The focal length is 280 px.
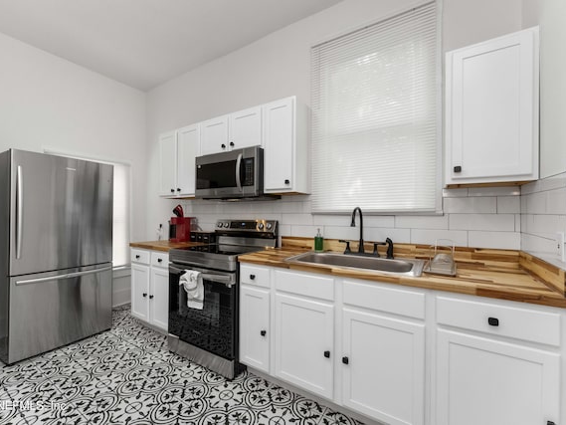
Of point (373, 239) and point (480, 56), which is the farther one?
point (373, 239)

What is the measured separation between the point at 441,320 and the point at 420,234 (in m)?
0.81

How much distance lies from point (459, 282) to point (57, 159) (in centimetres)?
326

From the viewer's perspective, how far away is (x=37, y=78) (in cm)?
299

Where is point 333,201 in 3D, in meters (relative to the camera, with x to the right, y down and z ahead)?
(0.44, -0.10, 2.45)

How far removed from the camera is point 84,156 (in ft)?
11.1

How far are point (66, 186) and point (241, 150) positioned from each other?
5.60 ft

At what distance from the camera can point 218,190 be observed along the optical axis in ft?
8.60

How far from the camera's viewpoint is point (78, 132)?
3312mm

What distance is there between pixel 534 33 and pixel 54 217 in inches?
144

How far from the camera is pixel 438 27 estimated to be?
2.01 metres

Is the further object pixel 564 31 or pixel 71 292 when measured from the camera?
pixel 71 292

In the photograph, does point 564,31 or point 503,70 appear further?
point 503,70

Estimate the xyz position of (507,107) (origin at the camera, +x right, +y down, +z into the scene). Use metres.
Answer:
(1.18, -0.55, 1.50)

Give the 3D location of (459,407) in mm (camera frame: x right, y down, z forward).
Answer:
(848, 942, 1368)

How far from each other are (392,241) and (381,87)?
122 cm

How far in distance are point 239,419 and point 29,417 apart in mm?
1315

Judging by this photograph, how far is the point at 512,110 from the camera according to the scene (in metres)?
1.49

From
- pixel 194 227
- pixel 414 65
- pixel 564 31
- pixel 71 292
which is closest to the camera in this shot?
pixel 564 31

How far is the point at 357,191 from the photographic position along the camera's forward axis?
2.34 m

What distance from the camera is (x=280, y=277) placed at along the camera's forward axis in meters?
1.94

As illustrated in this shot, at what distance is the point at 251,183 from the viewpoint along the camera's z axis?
2.43 m

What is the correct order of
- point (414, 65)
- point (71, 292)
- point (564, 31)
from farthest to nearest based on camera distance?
point (71, 292), point (414, 65), point (564, 31)
